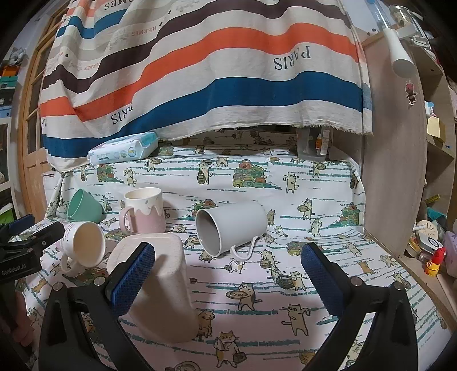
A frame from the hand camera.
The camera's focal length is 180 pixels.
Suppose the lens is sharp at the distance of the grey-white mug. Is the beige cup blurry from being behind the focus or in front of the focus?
in front of the focus

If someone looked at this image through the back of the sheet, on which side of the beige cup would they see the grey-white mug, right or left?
left

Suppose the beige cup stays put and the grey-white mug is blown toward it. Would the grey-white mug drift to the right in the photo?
no

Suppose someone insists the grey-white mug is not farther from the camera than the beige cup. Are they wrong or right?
wrong

